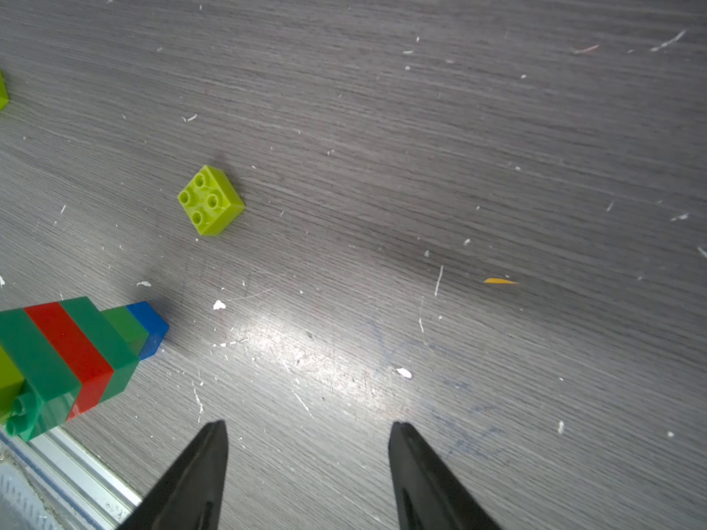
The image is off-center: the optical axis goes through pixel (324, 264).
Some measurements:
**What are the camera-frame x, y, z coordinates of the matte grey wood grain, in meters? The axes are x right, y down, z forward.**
0.095, -0.057, 0.158

